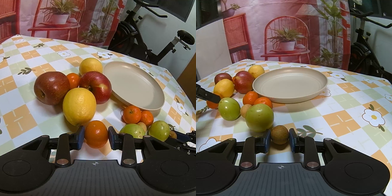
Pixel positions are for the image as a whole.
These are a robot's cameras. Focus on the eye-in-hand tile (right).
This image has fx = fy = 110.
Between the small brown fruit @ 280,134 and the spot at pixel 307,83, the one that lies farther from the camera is the spot at pixel 307,83.
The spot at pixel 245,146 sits seven centimetres from the camera.
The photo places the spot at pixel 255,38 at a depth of eighty-four centimetres.
